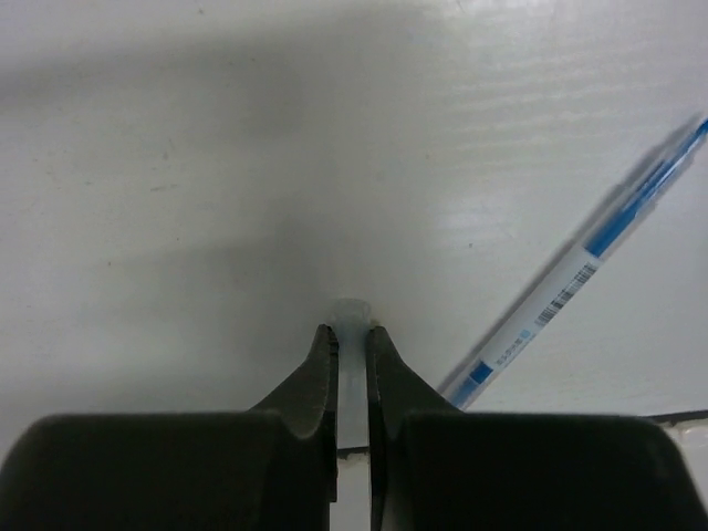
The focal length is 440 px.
Query: Straight-line distance, the point at (x=96, y=191) to the point at (x=682, y=276)?
A: 18.2 centimetres
B: 29.7 centimetres
Result: A
Query: Straight-line distance, the point at (x=38, y=437) to the point at (x=679, y=363)?
A: 10.5 centimetres
B: 17.9 centimetres
C: 6.2 centimetres
Result: B
Query: Straight-line distance, the point at (x=56, y=310) to the point at (x=655, y=272)?
A: 28.9 centimetres
B: 19.9 centimetres
Result: B
Query: Looking at this photo, what's the depth of the point at (x=655, y=272)?
A: 19.5 centimetres
B: 9.2 centimetres
C: 13.4 centimetres
D: 6.3 centimetres
Result: C
